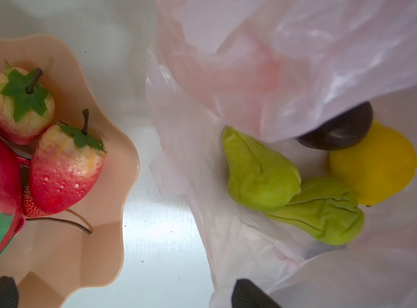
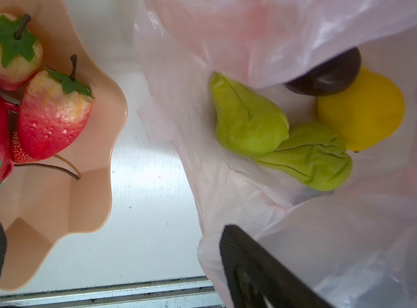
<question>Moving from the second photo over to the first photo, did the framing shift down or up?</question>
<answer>up</answer>
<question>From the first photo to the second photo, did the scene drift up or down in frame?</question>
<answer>up</answer>
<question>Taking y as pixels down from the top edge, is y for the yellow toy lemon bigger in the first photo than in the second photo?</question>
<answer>yes</answer>
